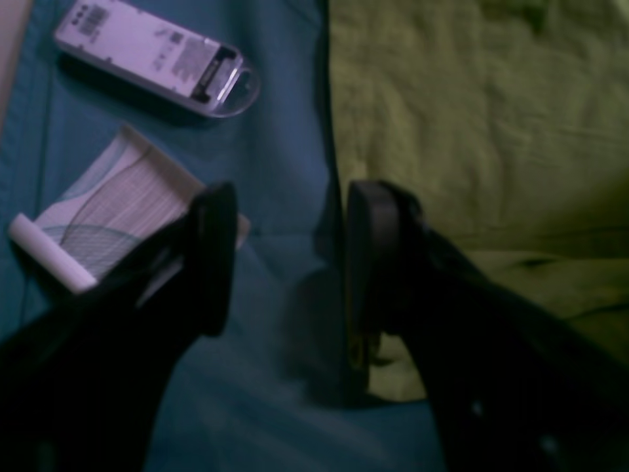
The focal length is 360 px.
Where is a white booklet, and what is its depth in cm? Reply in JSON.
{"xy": [132, 194], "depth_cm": 23.6}
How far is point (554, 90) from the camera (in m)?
0.237
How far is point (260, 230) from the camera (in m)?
0.229
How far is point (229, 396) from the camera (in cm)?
21.0
